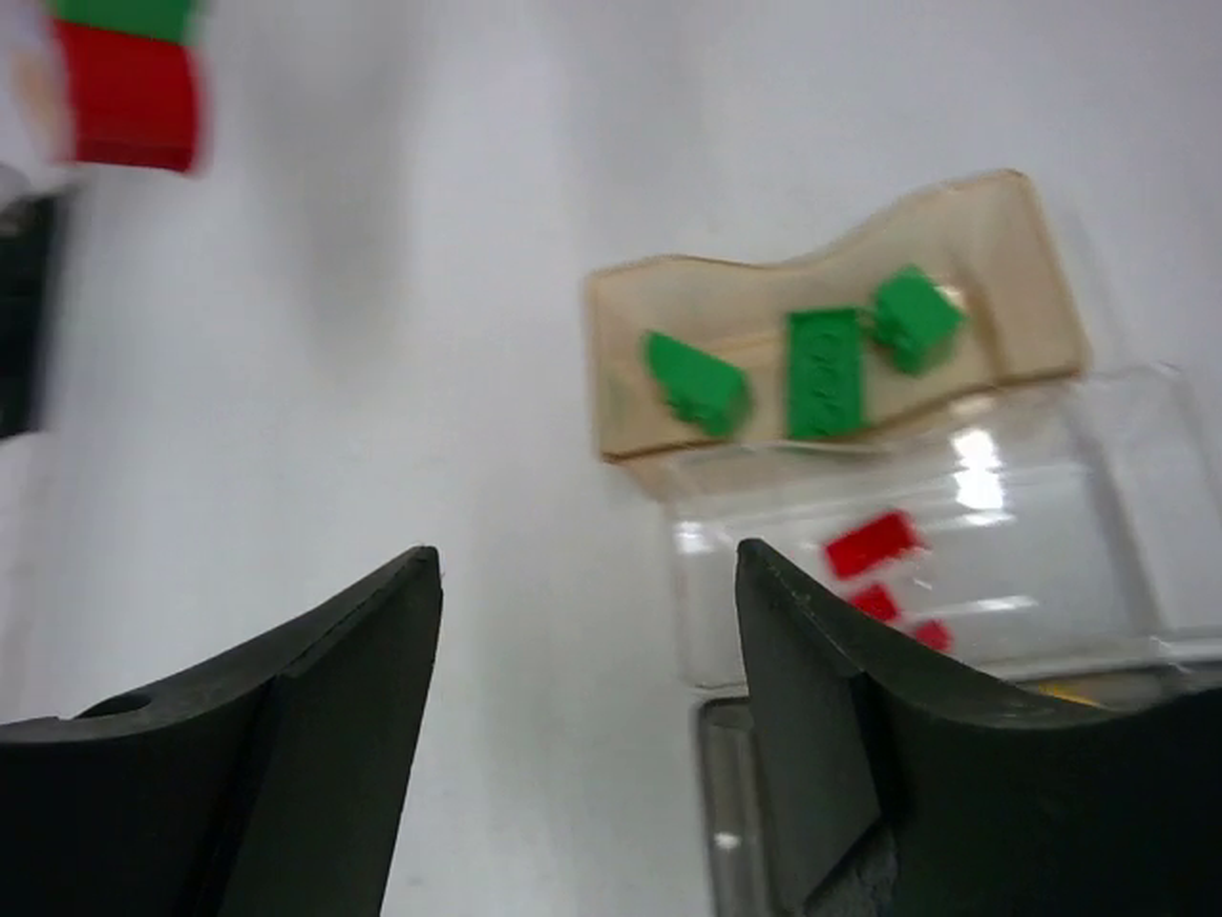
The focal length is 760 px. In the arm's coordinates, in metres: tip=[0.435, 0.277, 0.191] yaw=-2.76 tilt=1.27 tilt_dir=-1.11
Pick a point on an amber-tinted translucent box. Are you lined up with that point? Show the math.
Amber-tinted translucent box: at (615, 325)
Going straight down, the gripper lands at: (712, 665)
Offset right in the picture ≈ -0.025 m
Offset up in the picture ≈ 0.129 m
Picture right, in the arm's axes = (cos(yaw), sin(yaw)) = (cos(-2.76), sin(-2.76)) = (-0.928, -0.372)
Picture up, in the arm's axes = (-sin(yaw), cos(yaw)) = (0.372, -0.928)
Move = offset right * picture right + offset up * picture up = -0.025 * (-0.928, -0.372) + 0.129 * (0.372, -0.928) = (0.071, -0.110) m
New position = tip + move = (0.435, 0.277) + (0.071, -0.110) = (0.506, 0.167) m
Distance to move = sqrt(0.071^2 + (-0.110)^2) = 0.131 m
Lined up (within 0.02 m)? 0.131 >= 0.02, so no
